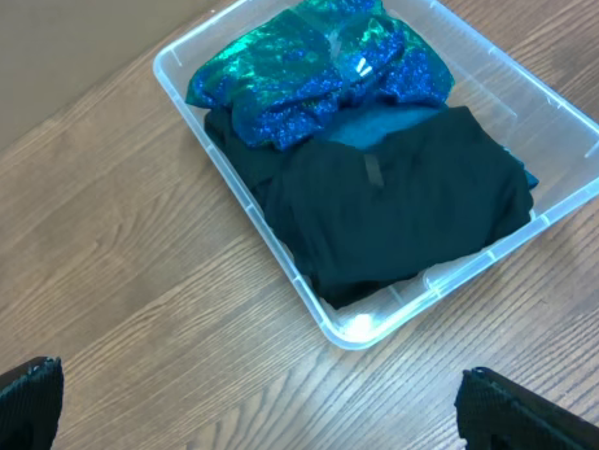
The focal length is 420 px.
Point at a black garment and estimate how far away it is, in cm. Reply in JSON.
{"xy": [396, 206], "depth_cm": 34.9}
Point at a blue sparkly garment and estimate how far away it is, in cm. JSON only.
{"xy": [335, 56], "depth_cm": 40.3}
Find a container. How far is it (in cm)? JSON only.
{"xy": [571, 153], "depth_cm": 36.1}
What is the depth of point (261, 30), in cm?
43.7
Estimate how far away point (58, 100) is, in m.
0.656
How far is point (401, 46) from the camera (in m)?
0.403
